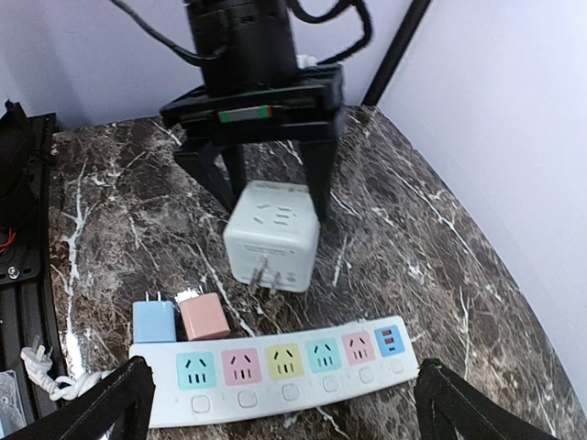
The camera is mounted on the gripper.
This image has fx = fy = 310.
how far is it the surface at (493, 342) to the surface at (353, 19)
A) 2280 millimeters
B) 4232 millimeters
C) 662 millimeters
D) 1228 millimeters
C
What is the depth value of the surface at (493, 342)?
A) 395 millimeters
B) 765 millimeters
A
Need the closer of the surface at (63, 151) and the surface at (155, 307) to the camera.
A) the surface at (63, 151)
B) the surface at (155, 307)
B
camera to the surface at (485, 385) distance pls
A) 224 millimeters
B) 346 millimeters
C) 828 millimeters
D) 536 millimeters
B
Which of these is closer to the viewer: the surface at (17, 261) or the surface at (353, 19)?
A) the surface at (17, 261)
B) the surface at (353, 19)
A
So how far is the surface at (63, 151) from the surface at (17, 261)?
A) 85 millimeters
B) 128 millimeters
C) 293 millimeters
D) 194 millimeters
D
how far between the surface at (155, 307) and the surface at (485, 385)
A) 833 millimeters
B) 1551 millimeters
C) 2890 millimeters
D) 447 millimeters
D
Taking 210 millimeters as the threshold, is the surface at (151, 208) beyond it from the camera?
A) Yes
B) No
A
